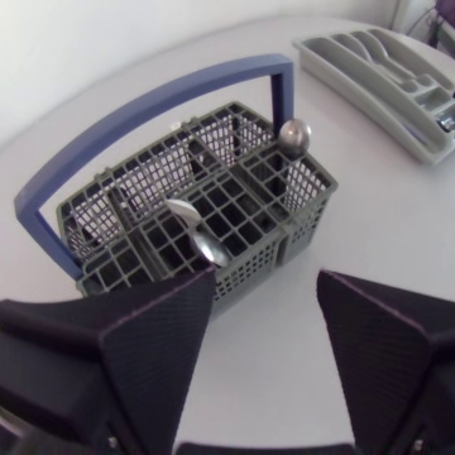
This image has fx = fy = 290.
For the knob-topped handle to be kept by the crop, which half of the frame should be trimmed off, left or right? left
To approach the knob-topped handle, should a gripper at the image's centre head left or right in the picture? right
